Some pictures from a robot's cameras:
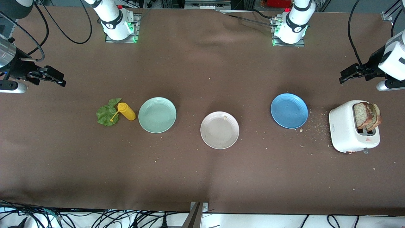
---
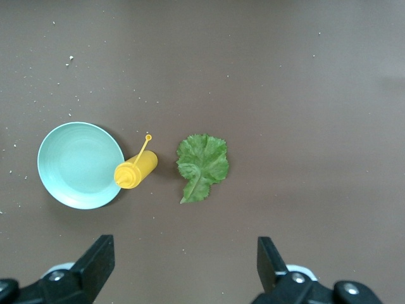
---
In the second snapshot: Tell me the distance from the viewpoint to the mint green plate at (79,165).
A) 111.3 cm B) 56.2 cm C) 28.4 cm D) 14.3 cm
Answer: B
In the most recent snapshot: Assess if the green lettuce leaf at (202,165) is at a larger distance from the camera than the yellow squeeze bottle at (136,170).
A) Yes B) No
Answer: A
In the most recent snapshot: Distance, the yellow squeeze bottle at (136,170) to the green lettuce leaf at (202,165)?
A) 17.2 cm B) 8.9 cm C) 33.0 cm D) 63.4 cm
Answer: A
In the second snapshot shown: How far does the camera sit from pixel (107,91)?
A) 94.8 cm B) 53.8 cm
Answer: B
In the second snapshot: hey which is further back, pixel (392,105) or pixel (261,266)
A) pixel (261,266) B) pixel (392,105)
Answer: B
